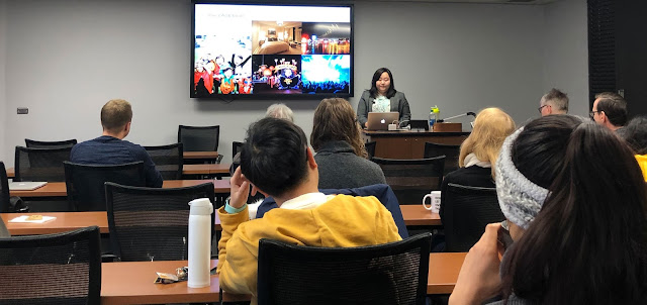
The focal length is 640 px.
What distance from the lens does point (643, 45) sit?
250 inches

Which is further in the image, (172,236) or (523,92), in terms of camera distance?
(523,92)

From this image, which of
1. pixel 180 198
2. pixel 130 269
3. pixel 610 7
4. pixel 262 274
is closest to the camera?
pixel 262 274

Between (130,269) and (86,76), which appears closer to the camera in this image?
(130,269)

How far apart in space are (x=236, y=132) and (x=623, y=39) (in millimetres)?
4780

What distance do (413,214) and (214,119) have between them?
5654 millimetres

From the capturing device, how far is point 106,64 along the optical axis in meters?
8.31

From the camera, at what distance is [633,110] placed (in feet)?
21.2

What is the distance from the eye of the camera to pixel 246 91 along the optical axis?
27.3 feet

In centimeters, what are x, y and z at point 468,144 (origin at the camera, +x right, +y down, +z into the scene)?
(73, -4, 325)

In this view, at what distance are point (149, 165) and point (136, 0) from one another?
16.3 feet

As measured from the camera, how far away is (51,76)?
8227 mm

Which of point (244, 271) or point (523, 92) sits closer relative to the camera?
point (244, 271)

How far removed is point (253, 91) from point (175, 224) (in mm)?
5575

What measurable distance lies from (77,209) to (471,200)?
7.21 ft

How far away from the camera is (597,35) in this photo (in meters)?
7.00

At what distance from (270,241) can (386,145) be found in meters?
4.97

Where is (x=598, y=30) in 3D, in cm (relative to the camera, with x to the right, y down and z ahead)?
(299, -132, 698)

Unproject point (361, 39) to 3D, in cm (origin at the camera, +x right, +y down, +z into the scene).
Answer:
(51, -152, 870)

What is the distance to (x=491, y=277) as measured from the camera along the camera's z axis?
3.88ft

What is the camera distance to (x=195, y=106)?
846 centimetres

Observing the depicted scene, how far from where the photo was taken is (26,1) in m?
8.09

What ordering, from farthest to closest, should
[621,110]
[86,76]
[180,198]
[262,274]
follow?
[86,76] → [621,110] → [180,198] → [262,274]
